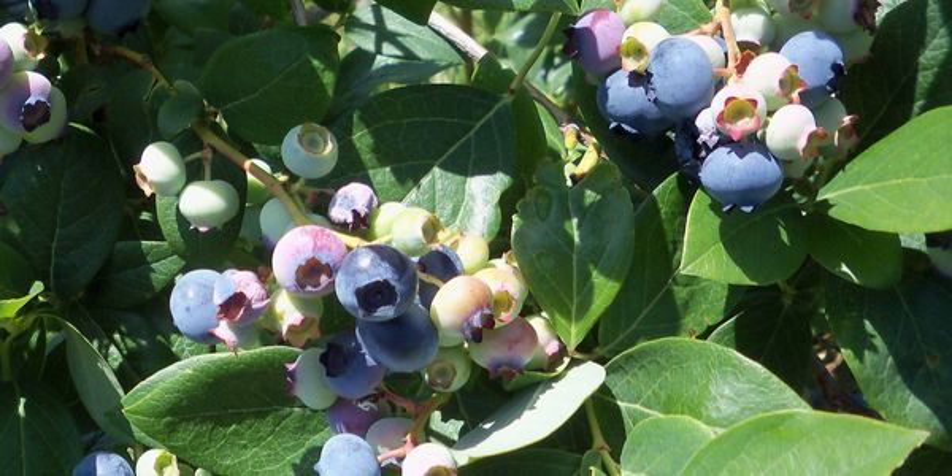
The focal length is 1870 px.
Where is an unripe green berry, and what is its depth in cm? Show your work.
Location: (208, 203)
Opposite edges: (180, 207), (238, 200)
Apparent span = sqrt((238 - 180)**2 + (207 - 200)**2) = 58 px
True span ~ 1.2 cm
Depth = focal length * true span / apparent span = 1870 * 1.2 / 58 = 38.7 cm
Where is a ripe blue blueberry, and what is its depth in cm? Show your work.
Location: (741, 175)
Opposite edges: (702, 175), (783, 175)
Apparent span = 783 - 702 = 81 px
True span ~ 1.5 cm
Depth = focal length * true span / apparent span = 1870 * 1.5 / 81 = 34.6 cm
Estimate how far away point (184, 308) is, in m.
0.36
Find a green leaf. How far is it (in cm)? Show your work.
Location: (694, 384)
Opposite edges: (606, 376), (808, 406)
Apparent span = sqrt((808 - 606)**2 + (406 - 376)**2) = 204 px
True span ~ 3.9 cm
Depth = focal length * true span / apparent span = 1870 * 3.9 / 204 = 35.8 cm
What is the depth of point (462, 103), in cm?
41.4
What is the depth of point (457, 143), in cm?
40.7
